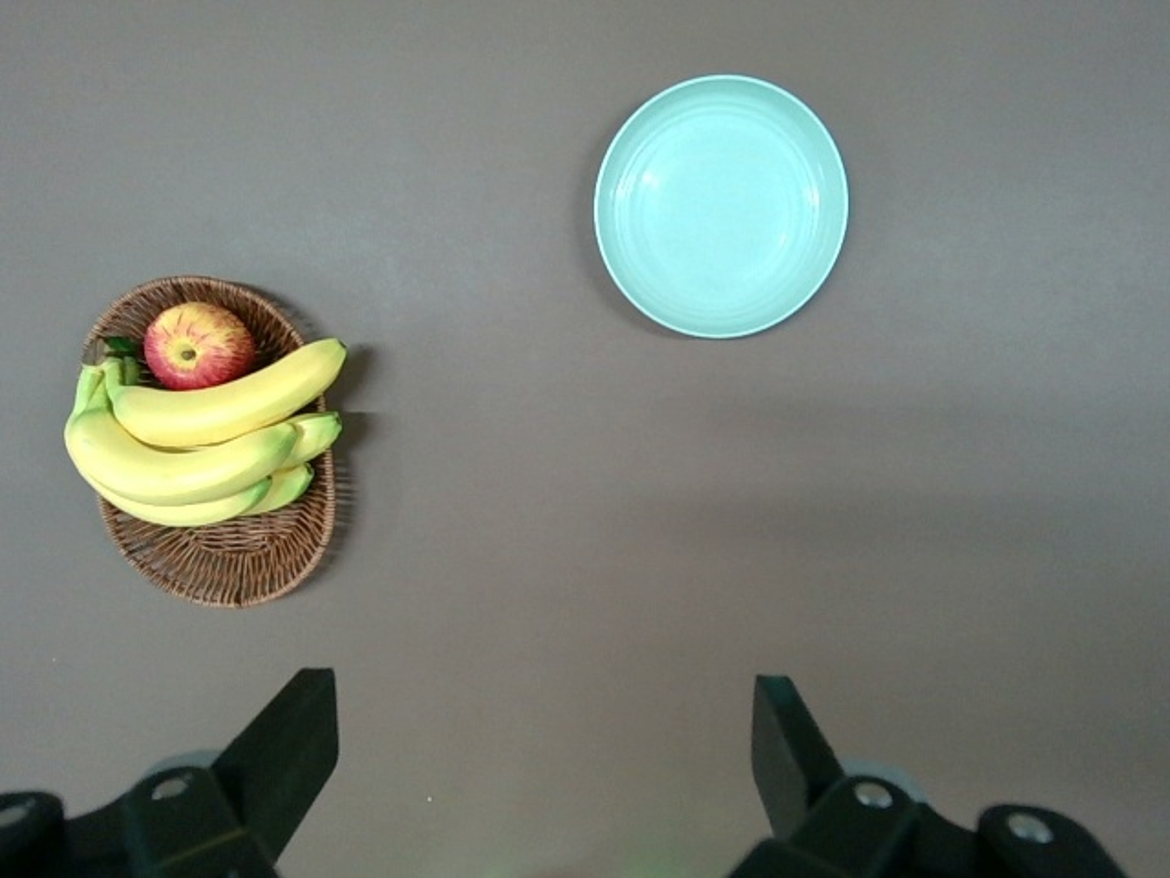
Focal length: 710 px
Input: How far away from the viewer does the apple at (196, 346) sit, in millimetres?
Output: 533 mm
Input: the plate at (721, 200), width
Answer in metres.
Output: 0.198 m
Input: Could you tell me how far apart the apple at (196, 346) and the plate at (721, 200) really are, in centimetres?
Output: 42.4 cm
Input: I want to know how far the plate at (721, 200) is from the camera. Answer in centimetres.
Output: 57.1 cm
